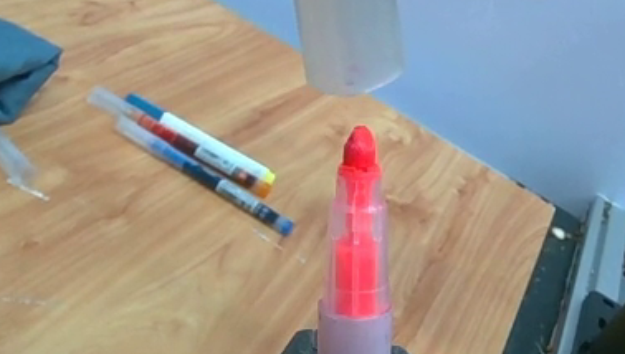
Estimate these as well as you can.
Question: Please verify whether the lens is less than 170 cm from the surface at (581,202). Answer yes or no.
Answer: yes

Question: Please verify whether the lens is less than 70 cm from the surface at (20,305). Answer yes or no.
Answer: yes

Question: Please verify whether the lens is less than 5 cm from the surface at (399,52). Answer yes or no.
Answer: no

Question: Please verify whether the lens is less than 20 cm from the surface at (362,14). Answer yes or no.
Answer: yes

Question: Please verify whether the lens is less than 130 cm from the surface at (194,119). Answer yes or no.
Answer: yes

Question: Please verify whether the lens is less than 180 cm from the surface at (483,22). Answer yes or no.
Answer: yes

